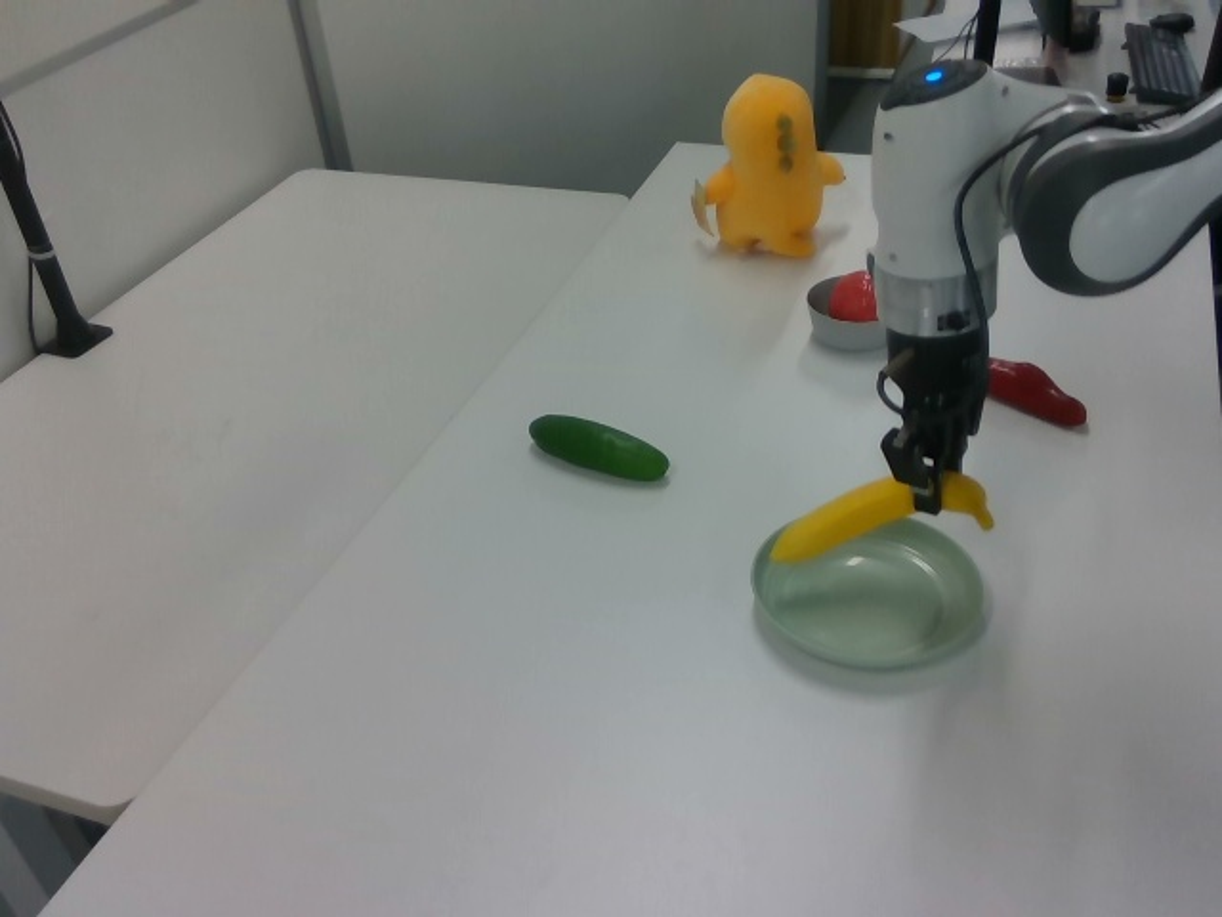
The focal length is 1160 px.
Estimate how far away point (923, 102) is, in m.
0.773
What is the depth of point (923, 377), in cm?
88.8
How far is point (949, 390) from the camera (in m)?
0.889
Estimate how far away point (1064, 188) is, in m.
0.720
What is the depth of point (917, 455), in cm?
90.7
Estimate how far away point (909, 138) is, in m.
0.782
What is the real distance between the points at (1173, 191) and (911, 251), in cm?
17.6
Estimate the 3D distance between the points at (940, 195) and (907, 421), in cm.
18.9
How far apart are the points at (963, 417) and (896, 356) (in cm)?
9.2
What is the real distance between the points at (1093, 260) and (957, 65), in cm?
17.0
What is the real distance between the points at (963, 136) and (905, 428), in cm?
23.2
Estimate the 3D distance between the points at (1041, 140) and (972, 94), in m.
0.055
